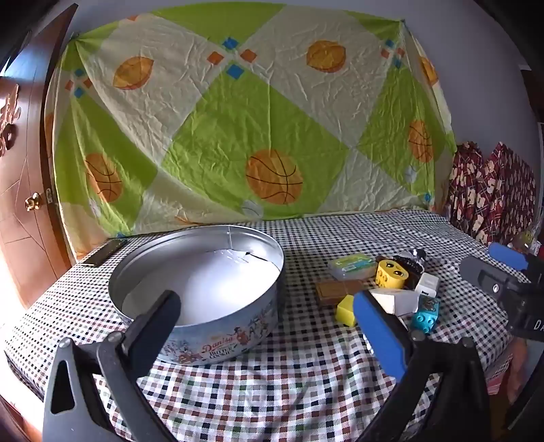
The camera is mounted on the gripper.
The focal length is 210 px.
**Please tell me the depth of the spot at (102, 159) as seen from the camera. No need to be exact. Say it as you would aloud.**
Four hundred forty-six millimetres.

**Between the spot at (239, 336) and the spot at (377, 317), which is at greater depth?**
The spot at (239, 336).

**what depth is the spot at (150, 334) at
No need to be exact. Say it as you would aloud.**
Seventy-two millimetres.

